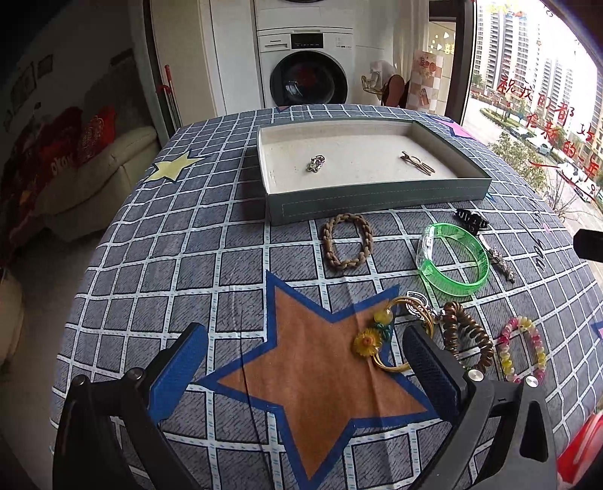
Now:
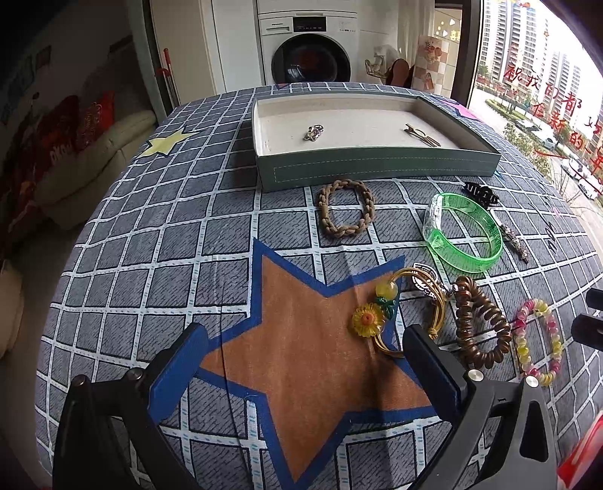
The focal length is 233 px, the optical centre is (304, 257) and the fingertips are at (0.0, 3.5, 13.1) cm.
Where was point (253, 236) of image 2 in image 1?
[265, 268]
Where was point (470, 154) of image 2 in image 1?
[462, 182]
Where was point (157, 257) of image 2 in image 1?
[176, 285]
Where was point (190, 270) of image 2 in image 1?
[209, 299]
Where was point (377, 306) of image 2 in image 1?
[375, 331]
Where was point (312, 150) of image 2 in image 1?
[317, 188]
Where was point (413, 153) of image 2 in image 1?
[409, 186]
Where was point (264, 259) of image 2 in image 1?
[277, 290]
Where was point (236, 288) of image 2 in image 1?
[253, 316]
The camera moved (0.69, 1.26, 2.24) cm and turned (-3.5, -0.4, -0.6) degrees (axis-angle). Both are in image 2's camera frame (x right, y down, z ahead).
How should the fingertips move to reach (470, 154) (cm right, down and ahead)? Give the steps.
Same point in image 1: (462, 182)
Lens distortion: too large to triangulate
Depth ≈ 18.5 cm
Right of the camera ≈ 18.0 cm
Down from the camera ≈ -11.1 cm
Offset = (right, down, depth) - fingertips = (18.0, -11.1, 18.5) - (0.0, 3.5, 13.1) = (18.0, -14.6, 5.4) cm
Between the fingers? no
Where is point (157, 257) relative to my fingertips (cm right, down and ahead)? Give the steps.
Same point in image 1: (176, 285)
Lens distortion: too large to triangulate
Depth ≈ 16.1 cm
Right of the camera ≈ -11.8 cm
Down from the camera ≈ 0.0 cm
Offset = (right, down, depth) - fingertips = (-11.8, 0.0, 16.1) - (0.0, 3.5, 13.1) = (-11.8, -3.5, 3.0) cm
Between the fingers? no
